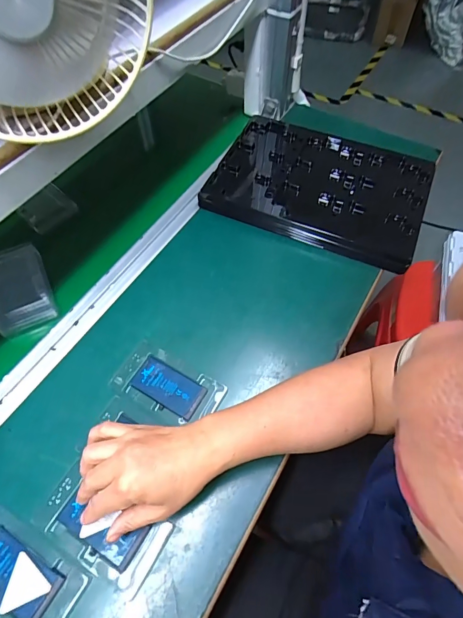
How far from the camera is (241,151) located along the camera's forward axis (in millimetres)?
625

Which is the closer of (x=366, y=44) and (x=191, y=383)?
(x=191, y=383)

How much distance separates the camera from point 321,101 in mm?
1788

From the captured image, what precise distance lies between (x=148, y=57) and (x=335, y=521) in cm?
60.8

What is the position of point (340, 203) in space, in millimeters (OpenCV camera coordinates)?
(164, -159, 558)

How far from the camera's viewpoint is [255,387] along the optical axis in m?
0.451

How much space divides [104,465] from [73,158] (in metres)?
0.313

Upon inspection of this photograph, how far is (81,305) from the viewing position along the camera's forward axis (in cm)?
51.7

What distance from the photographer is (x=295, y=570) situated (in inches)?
20.98

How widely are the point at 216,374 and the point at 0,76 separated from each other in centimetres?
35.0

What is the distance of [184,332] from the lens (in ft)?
1.579

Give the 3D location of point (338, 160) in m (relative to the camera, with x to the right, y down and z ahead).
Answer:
(0.182, -0.252, 0.628)

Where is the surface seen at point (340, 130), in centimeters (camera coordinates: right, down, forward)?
(22.0, -35.9, 74.3)

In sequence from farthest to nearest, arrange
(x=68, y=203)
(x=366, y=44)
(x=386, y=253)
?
(x=366, y=44), (x=68, y=203), (x=386, y=253)

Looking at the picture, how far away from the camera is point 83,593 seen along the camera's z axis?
0.348m

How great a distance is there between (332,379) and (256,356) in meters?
0.106

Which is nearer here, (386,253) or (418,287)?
(386,253)

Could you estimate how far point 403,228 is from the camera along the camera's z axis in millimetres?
546

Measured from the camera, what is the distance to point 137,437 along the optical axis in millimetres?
350

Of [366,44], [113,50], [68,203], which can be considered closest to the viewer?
[113,50]

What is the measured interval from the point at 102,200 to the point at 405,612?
2.161 ft

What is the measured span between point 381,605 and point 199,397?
0.940 feet

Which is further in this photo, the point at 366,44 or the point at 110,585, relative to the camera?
the point at 366,44
